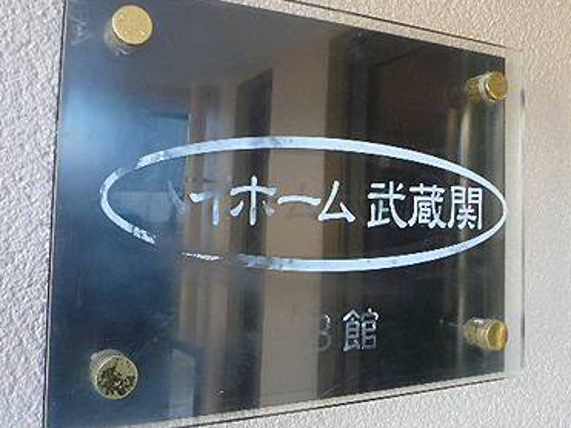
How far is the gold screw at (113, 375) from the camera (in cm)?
37.3
